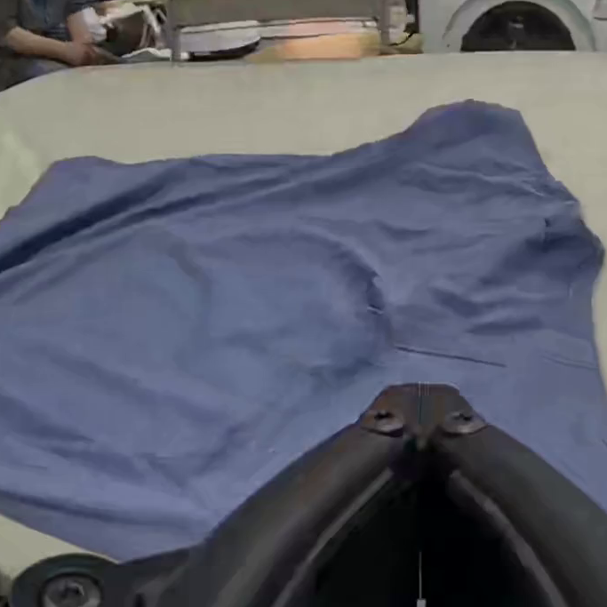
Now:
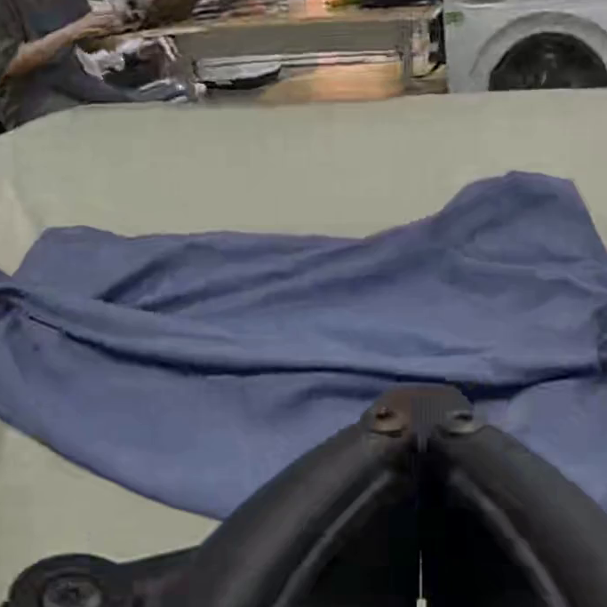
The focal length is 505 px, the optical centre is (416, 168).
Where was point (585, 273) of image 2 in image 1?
[527, 179]
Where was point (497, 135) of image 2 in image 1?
[461, 85]
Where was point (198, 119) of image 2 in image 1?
[187, 72]
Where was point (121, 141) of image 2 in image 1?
[114, 95]
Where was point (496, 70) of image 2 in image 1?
[467, 36]
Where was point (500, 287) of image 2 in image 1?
[452, 187]
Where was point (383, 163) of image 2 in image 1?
[357, 106]
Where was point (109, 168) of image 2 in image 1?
[106, 115]
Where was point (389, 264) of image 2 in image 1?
[359, 171]
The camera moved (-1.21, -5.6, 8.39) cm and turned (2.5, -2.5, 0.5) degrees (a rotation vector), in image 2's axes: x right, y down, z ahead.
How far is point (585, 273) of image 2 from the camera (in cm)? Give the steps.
Match in image 1: (527, 179)
Lens distortion: too large to triangulate
Estimated depth: about 39.7 cm
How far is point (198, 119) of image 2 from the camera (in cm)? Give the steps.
Match in image 1: (187, 72)
Lens distortion: too large to triangulate
Estimated depth: about 105.4 cm
